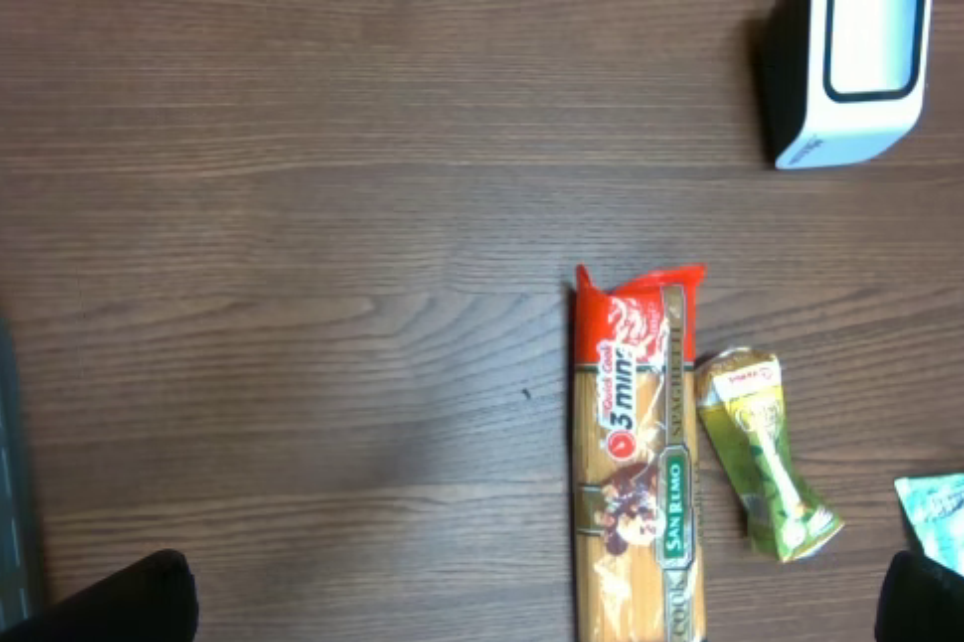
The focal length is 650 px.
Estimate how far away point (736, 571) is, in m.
0.45
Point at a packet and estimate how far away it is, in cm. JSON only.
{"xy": [792, 519], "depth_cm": 39.8}
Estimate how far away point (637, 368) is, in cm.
41.0
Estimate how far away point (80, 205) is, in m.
0.40
